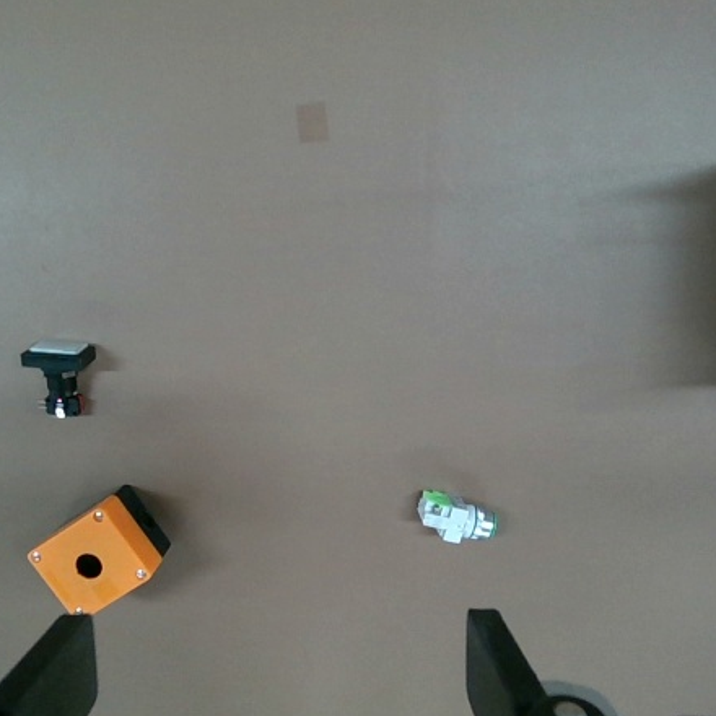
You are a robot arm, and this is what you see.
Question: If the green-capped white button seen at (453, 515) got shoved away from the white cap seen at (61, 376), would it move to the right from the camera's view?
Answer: yes

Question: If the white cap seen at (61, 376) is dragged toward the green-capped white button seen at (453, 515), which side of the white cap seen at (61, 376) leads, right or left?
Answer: right

